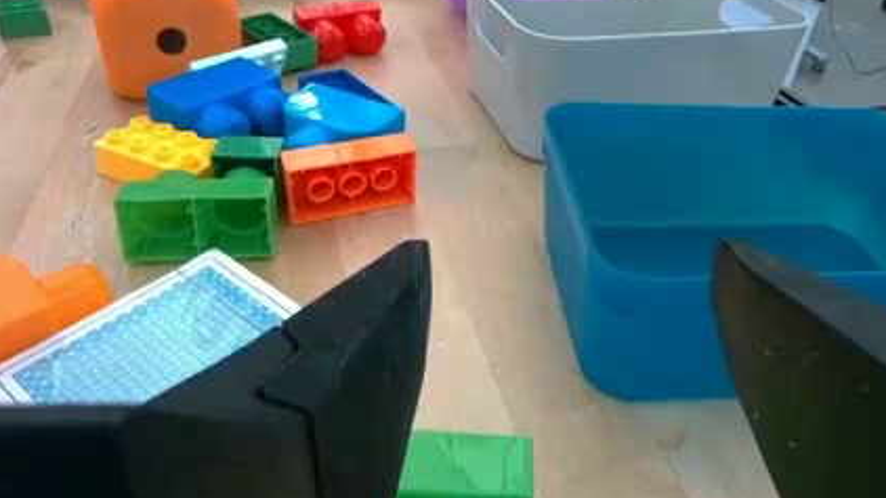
What distance separates the green brick at [465, 484] from the camera?
Options: 7 cm | 12 cm | 19 cm | 4 cm
19 cm
my fingertips and the orange brick at [347, 177]: how far apart?
Options: 24 cm | 12 cm
24 cm
gripper cam: up or down to line up with the green brick at [465, 484]?
Options: up | down
down
How should I move, left or right, to get my gripper in line with the green brick at [465, 484]?
Options: right | left
left
